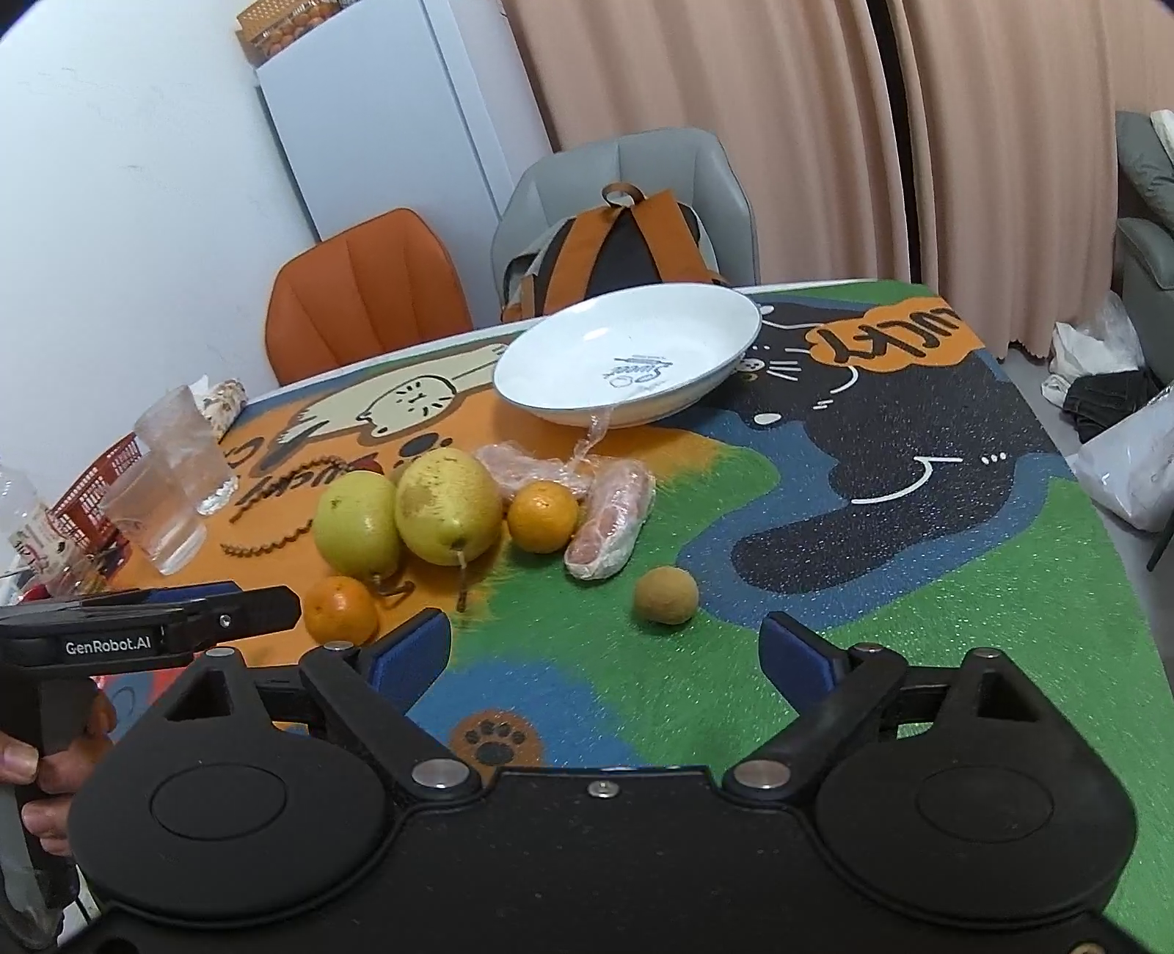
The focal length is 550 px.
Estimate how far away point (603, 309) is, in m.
0.476
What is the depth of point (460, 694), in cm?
24.0
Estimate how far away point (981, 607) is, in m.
0.195
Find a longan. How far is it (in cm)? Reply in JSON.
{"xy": [665, 595], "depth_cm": 23.2}
